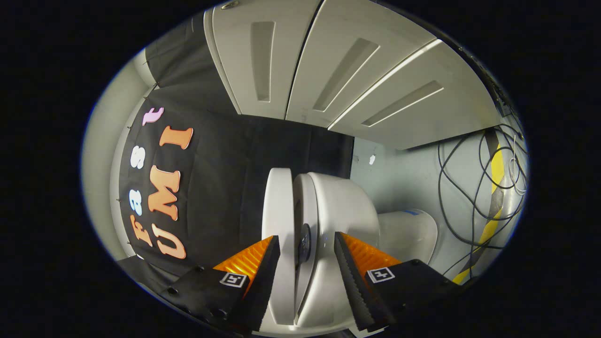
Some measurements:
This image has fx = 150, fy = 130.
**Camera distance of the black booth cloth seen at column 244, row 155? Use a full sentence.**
By my estimate, the black booth cloth seen at column 244, row 155 is 84.8 cm from the camera.

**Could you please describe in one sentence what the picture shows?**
The picture shows a fisheye view of a gripper with orange and black fingers at a white toilet-like object, with grey cabinets, a black cloth bearing colourful letters, and cables on the floor nearby.

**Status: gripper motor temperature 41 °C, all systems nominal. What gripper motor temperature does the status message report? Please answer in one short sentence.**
The reported gripper motor temperature is 41 °C.

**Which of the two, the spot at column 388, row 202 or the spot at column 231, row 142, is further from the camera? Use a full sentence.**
Out of the spot at column 388, row 202 and the spot at column 231, row 142, the one further from the camera is the spot at column 231, row 142.

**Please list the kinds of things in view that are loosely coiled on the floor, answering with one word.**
Cables

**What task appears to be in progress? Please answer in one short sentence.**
The gripper appears to be moving the lid or seat of a white toilet.

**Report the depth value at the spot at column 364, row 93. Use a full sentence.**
The spot at column 364, row 93 has a depth from the camera of 20.1 cm.

